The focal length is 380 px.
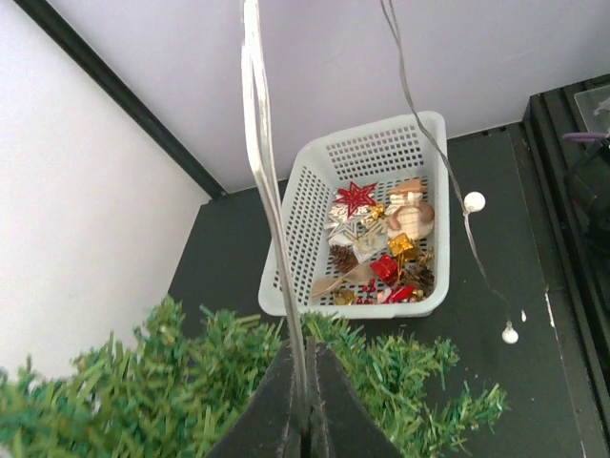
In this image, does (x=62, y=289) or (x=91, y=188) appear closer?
(x=62, y=289)

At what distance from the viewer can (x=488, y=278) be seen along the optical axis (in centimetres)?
51.4

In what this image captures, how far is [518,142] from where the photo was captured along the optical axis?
2.062 feet

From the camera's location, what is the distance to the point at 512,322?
1.539ft

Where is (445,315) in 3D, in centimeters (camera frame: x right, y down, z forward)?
(19.1, 11.5, 51.2)

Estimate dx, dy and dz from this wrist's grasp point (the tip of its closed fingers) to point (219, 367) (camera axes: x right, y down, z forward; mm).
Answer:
(-40, 29, 74)

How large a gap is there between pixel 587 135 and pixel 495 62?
223 millimetres

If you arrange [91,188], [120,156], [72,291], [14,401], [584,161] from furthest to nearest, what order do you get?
[120,156]
[91,188]
[72,291]
[584,161]
[14,401]

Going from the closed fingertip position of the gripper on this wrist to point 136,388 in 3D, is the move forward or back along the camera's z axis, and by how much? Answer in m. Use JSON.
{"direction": "forward", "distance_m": 0.049}

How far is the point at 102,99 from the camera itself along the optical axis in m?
0.739

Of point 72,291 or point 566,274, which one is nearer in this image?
point 566,274

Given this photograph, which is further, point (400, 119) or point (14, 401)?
point (400, 119)

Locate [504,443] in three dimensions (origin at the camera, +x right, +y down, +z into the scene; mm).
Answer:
(217, 231, 403)

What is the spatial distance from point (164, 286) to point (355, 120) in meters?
0.543

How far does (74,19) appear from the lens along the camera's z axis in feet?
2.187

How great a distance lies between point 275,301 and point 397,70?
0.452 m

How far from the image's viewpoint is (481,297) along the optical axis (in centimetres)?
50.4

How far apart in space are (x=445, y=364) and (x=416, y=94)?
1.792 feet

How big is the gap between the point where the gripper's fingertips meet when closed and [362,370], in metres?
0.129

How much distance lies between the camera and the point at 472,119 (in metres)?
0.714

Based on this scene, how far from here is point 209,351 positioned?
171 millimetres

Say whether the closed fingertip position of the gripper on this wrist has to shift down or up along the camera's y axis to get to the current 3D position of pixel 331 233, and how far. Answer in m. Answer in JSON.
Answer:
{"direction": "up", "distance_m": 0.030}

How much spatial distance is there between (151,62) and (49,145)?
24.3 centimetres

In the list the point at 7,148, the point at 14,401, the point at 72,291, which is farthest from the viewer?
the point at 72,291

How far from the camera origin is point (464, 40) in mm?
599

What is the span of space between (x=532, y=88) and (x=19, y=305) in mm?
915

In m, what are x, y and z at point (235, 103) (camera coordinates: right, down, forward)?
(-0.145, -0.264, 0.769)
